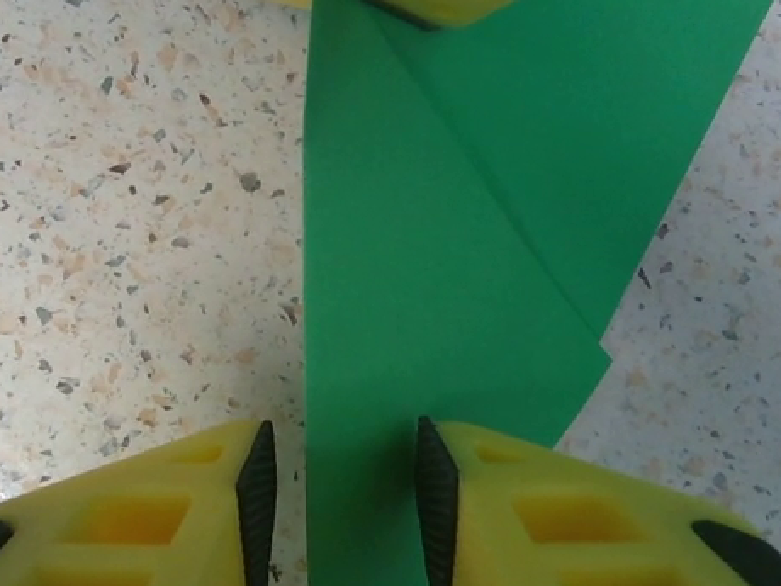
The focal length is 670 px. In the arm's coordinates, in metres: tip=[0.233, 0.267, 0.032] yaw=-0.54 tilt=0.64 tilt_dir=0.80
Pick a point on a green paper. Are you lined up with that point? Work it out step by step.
Green paper: at (494, 165)
Going straight down, the gripper lands at: (324, 426)
Gap right in the picture ≈ 0.029 m
Gap up in the picture ≈ 0.045 m
Picture right, in the arm's axes = (cos(yaw), sin(yaw)) = (cos(-0.54), sin(-0.54)) = (0.858, -0.514)
Picture up, in the arm's axes = (-sin(yaw), cos(yaw)) = (0.514, 0.858)
Move = gap right × picture right + gap up × picture up = 0.029 × (0.858, -0.514) + 0.045 × (0.514, 0.858) = (0.048, 0.024) m
Target = tip + move = (0.233, 0.267) + (0.048, 0.024) = (0.281, 0.291) m
Length of the move = √(0.048² + 0.024²) = 0.054 m
Lined up (within 0.02 m)? 0.054 ≥ 0.02, so no
